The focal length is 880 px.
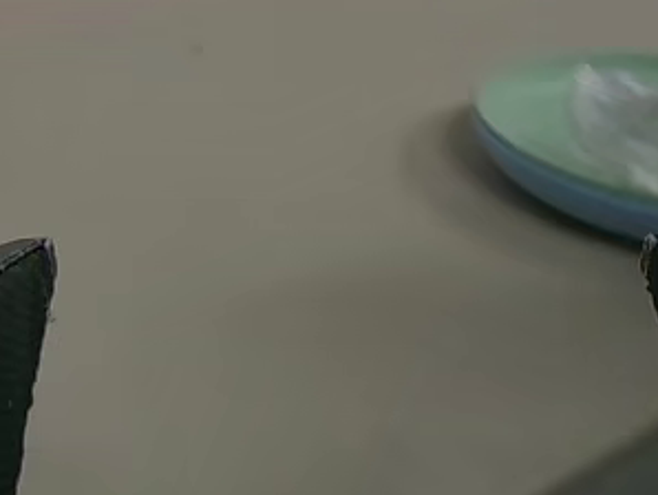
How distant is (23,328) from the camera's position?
0.298 ft

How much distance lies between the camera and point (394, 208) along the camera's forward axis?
15.14 inches

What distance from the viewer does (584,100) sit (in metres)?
0.48

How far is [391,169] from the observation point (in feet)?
1.38

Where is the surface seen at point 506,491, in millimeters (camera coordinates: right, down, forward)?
(48, 66, 243)

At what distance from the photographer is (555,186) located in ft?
1.25

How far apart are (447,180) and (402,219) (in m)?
0.05

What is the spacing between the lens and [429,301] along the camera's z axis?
12.74 inches

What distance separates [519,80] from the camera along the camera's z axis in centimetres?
46.8

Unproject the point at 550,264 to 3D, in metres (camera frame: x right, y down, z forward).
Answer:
(0.088, 0.006, 0.354)

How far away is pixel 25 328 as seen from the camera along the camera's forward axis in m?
0.09

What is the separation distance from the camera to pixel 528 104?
0.46 m

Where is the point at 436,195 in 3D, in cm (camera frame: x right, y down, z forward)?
(4.8, -2.4, 39.8)

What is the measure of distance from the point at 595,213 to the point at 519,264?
1.89 inches
